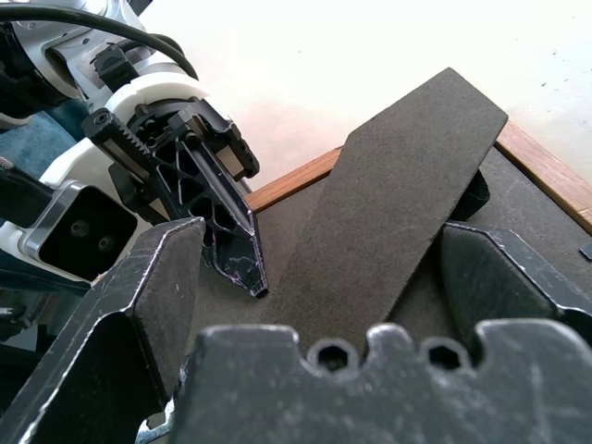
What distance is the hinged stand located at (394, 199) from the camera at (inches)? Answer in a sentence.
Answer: From the viewpoint of this photo, the hinged stand located at (394, 199) is 4.3 inches away.
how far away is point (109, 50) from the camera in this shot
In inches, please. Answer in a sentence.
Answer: The distance between the camera and point (109, 50) comes out to 6.7 inches.
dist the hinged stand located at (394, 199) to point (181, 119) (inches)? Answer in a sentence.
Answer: Measured point to point, the hinged stand located at (394, 199) and point (181, 119) are 3.5 inches apart.
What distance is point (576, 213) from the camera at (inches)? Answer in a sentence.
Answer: From where the picture was taken, point (576, 213) is about 4.2 inches away.
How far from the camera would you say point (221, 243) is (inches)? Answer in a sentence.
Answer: Relative to the camera, point (221, 243) sits at a depth of 5.5 inches.
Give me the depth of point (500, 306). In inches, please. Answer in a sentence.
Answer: Looking through the camera, point (500, 306) is about 2.9 inches away.
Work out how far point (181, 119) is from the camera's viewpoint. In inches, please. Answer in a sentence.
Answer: The camera depth at point (181, 119) is 5.7 inches.
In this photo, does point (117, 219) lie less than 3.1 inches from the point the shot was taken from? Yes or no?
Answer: No
